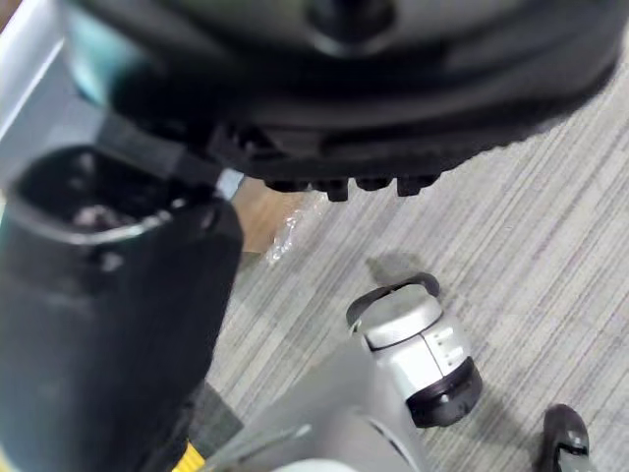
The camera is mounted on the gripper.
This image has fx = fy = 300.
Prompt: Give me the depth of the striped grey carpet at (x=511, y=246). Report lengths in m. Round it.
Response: About 0.57 metres from the camera.

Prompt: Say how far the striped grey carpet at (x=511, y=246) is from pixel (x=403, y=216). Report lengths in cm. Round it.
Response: I get 21 centimetres.

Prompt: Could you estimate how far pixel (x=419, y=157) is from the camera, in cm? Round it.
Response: Looks like 6 centimetres.

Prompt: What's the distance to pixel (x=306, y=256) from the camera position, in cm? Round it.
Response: About 69 centimetres.

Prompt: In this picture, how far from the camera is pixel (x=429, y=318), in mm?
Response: 254 millimetres.

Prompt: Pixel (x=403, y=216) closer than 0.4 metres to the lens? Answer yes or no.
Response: No.

